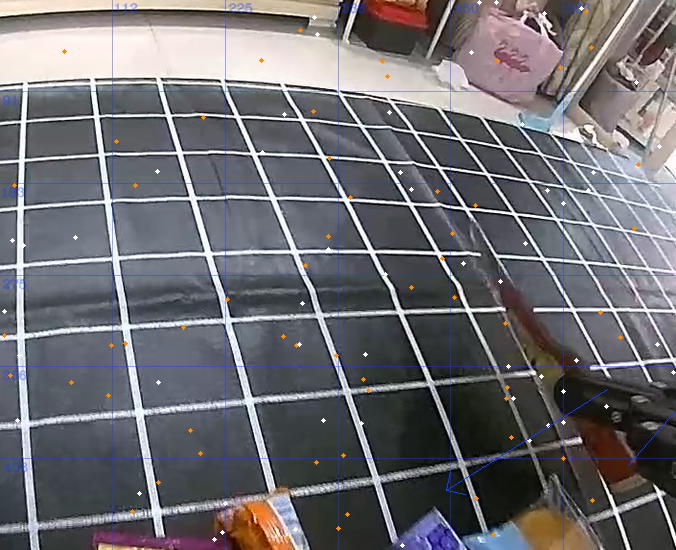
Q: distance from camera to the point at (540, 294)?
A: about 40.4 centimetres
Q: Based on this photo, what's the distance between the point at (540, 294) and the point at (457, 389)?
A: about 12.9 centimetres
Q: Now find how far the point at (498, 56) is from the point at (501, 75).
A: about 6.4 centimetres
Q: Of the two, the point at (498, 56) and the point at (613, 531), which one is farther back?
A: the point at (498, 56)
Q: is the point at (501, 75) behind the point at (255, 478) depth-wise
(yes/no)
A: yes
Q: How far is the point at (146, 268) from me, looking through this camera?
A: about 29.9 centimetres
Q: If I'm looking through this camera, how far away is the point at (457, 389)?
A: about 31.5 centimetres
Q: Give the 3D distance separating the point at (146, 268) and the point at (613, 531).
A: about 30.1 centimetres
